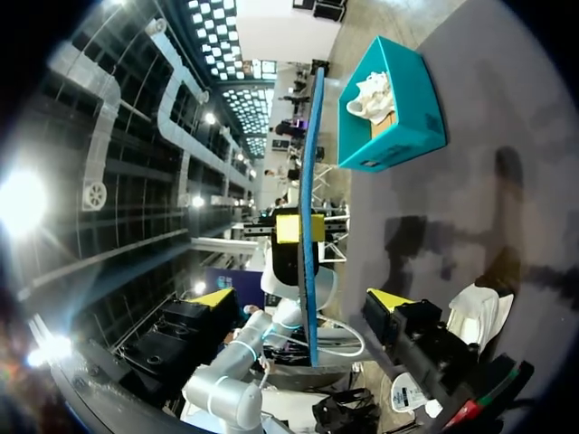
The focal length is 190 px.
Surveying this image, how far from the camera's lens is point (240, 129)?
679.4 centimetres

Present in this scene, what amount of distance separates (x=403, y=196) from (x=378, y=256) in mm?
227

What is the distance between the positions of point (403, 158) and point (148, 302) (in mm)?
6609

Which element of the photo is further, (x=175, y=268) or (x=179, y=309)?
(x=175, y=268)

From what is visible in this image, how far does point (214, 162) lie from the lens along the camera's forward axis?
6.610 m

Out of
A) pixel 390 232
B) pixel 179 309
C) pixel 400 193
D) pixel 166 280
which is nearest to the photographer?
pixel 179 309

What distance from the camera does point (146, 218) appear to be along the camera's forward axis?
13.755ft

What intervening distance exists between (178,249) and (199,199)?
2046 mm

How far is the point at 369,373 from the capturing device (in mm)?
1605

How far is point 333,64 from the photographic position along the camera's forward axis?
11.729 ft

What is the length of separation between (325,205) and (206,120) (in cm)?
575.1

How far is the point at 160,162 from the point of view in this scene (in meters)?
4.397

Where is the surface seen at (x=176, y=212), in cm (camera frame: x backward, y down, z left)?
(-562.2, -36.1, 437.7)

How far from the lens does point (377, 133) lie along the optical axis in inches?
23.43

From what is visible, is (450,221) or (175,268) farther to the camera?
(175,268)

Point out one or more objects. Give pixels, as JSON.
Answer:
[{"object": "shoe", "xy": [479, 312]}, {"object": "insole", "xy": [310, 181]}]

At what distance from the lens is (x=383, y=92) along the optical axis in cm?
40.9

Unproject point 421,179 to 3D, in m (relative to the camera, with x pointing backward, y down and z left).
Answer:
(-0.397, -0.106, -0.294)
